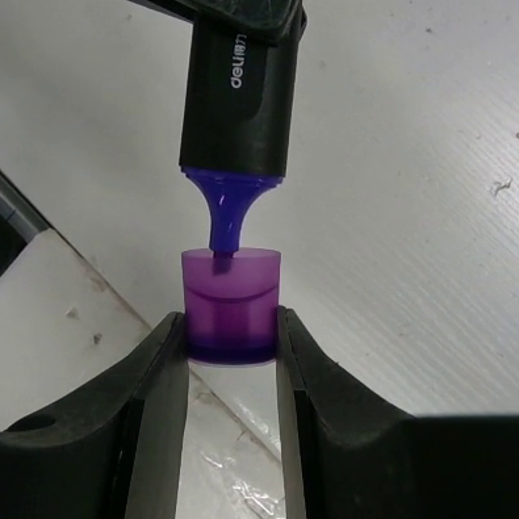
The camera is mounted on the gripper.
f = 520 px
- Determine whether the purple cap at x=230, y=304 is narrower than 50mm. Return a boolean.
- True
- Tell me the distance from the camera to the purple cap at x=230, y=304. Measure in mm.
- 137mm.
